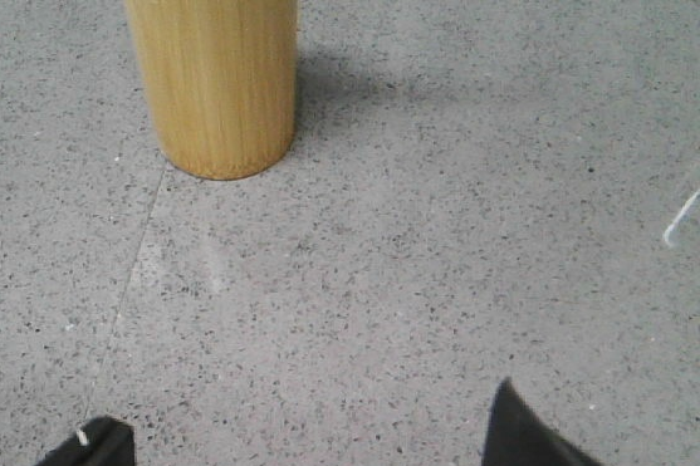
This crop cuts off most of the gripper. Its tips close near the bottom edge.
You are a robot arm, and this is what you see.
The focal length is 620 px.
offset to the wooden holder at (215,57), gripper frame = Left by 4 cm; up by 7 cm; forward by 19 cm.
